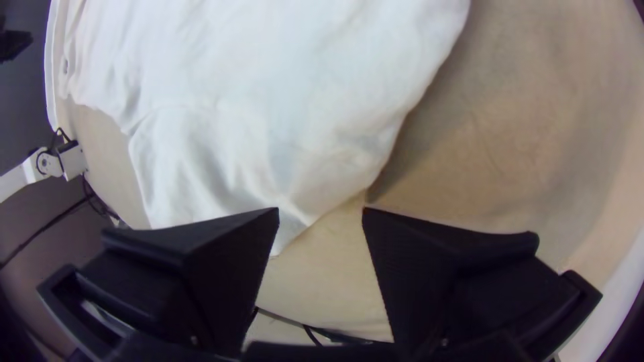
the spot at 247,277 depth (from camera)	0.07 meters
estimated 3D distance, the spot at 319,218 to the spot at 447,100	0.09 meters
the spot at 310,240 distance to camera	0.14 meters
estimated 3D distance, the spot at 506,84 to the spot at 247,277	0.13 meters
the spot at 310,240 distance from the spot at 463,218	0.09 meters
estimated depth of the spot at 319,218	0.13 meters
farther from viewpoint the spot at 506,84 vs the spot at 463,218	the spot at 463,218
